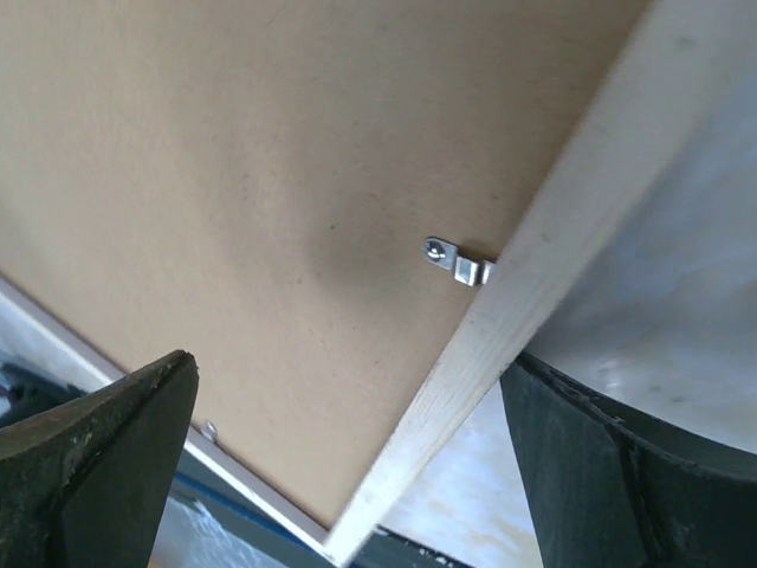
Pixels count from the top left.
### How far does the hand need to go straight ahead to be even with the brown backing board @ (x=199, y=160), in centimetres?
6.0 cm

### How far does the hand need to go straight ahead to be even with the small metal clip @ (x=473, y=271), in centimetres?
0.8 cm

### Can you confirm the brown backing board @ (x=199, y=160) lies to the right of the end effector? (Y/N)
N

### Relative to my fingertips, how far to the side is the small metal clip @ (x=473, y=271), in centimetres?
3.3 cm to the right

